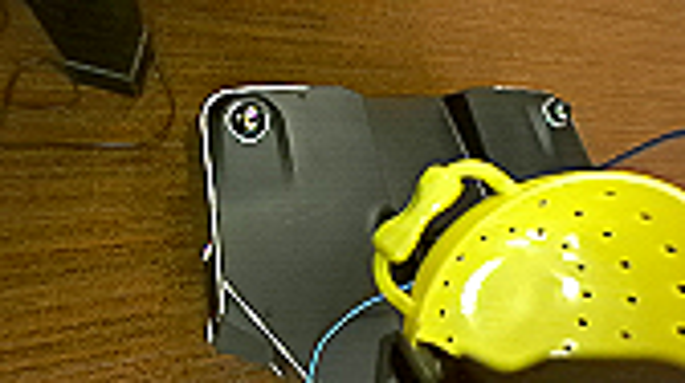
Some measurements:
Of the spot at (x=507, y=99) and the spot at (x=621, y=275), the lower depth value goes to the spot at (x=621, y=275).
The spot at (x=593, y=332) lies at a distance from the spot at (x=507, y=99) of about 59.3 cm.
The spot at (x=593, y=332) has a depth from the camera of 14.0 cm.
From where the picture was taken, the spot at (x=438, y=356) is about 12.9 cm away.
